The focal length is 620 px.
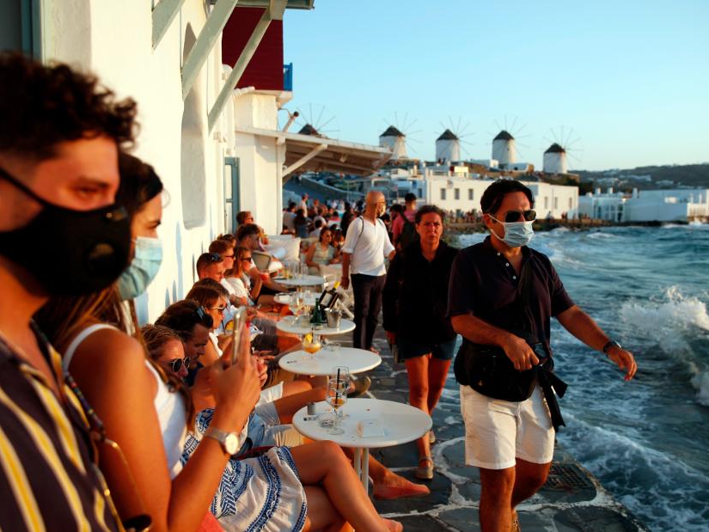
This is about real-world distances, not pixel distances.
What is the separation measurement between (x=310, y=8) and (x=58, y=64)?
687 centimetres

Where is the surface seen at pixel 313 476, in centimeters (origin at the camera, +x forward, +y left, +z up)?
(285, 19, -97)

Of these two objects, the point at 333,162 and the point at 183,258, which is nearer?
the point at 183,258

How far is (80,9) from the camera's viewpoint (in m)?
2.65

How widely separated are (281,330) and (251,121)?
13.2 m

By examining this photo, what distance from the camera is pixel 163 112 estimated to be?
477 cm

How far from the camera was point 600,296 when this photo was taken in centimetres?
2354

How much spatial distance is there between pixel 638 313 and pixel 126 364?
17871 millimetres

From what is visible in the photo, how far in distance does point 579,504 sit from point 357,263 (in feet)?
12.1

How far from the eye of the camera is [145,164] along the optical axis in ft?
4.52

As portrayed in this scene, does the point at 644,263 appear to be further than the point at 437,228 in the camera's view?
Yes

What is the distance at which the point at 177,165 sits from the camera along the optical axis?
568cm

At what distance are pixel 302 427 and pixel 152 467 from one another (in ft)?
6.92

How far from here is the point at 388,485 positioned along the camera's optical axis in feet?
13.7

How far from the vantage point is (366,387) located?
5.02m

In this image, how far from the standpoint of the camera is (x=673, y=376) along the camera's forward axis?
10.5 m

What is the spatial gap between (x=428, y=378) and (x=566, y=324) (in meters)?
1.84

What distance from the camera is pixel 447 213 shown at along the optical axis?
6310 cm

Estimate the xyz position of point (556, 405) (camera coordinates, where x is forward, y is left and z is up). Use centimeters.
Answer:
(345, -112, -77)

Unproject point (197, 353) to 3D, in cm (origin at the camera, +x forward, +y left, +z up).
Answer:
(335, 85, -48)

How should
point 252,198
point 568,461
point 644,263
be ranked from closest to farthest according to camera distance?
point 568,461
point 252,198
point 644,263

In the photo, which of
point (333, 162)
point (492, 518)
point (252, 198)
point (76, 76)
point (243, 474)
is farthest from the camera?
point (333, 162)

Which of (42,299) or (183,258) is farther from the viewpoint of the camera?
(183,258)
